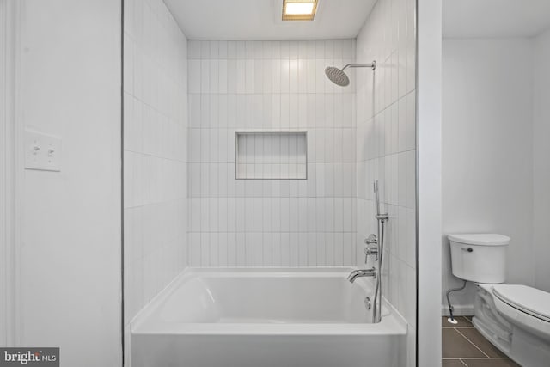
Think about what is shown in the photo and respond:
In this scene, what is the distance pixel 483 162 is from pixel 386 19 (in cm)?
172

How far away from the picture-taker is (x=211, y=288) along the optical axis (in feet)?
7.97

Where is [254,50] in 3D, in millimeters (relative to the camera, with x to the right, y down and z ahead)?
(-163, -1078, 2533)

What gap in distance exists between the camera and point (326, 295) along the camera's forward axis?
7.93 feet

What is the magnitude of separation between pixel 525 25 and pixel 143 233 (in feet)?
10.6

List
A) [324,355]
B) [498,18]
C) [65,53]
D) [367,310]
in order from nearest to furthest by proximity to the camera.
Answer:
[65,53] → [324,355] → [367,310] → [498,18]

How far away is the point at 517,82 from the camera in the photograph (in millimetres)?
2750

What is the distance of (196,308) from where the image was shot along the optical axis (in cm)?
221

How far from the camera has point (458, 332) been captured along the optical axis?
8.21 ft

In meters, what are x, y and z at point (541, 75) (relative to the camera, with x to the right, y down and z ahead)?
(2.27, -0.92, 2.67)

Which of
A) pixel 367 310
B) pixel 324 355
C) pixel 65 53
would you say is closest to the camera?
pixel 65 53

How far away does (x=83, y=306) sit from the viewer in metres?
1.17

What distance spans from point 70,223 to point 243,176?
1624 millimetres

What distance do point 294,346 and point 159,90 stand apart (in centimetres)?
163

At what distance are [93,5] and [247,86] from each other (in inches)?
54.2

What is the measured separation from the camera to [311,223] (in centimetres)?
254

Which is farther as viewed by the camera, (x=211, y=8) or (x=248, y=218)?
(x=248, y=218)

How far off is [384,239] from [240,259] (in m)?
1.19

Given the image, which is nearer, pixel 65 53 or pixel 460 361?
pixel 65 53

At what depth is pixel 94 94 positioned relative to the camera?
4.09 ft

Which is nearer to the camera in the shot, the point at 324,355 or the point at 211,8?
the point at 324,355

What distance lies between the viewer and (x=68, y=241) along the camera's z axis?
1.07m

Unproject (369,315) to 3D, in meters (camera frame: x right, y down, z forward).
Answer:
(0.58, 0.81, 1.93)
